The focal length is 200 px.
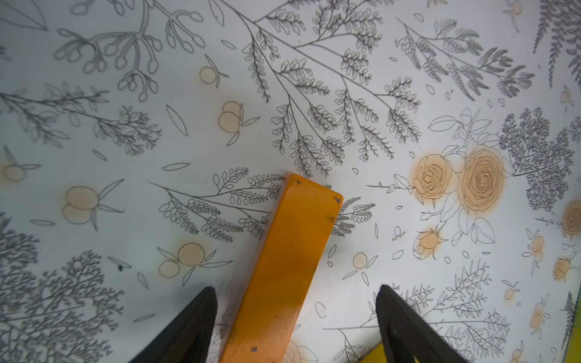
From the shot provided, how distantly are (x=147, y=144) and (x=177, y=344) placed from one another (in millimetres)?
71

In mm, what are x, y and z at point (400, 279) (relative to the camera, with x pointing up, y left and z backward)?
(-57, -66, -126)

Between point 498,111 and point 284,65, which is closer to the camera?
point 284,65

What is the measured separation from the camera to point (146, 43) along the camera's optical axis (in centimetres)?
8.3

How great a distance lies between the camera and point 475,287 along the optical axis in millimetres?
143

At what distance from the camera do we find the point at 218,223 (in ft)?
0.32

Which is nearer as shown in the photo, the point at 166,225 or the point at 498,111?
the point at 166,225

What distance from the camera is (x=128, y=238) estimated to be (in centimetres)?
8.8

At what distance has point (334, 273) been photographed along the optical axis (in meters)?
0.11

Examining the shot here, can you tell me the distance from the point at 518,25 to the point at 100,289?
0.27 m

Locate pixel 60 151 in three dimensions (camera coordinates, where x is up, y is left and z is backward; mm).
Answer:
(11, 91, -80)

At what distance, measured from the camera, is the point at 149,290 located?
0.09 m

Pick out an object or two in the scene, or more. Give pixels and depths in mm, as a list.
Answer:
- floral table [314,62]: 101 mm
- orange block [293,251]: 93 mm

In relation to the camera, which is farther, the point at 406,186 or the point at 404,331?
the point at 406,186

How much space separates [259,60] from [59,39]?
75 millimetres

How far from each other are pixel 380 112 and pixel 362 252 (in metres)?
0.07

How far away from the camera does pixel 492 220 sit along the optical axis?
14.1 centimetres

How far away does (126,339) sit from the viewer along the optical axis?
3.60 inches
